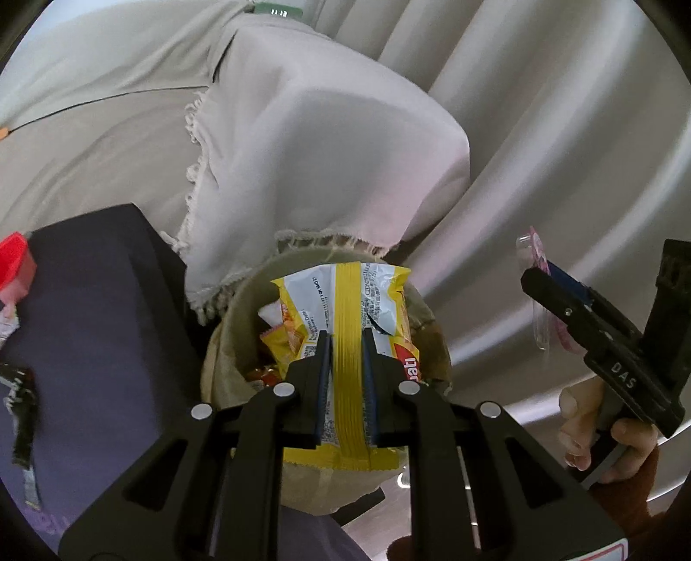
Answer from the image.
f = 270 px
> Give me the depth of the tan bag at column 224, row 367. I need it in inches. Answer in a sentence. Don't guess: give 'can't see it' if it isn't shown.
The tan bag at column 224, row 367 sits about 6.3in away.
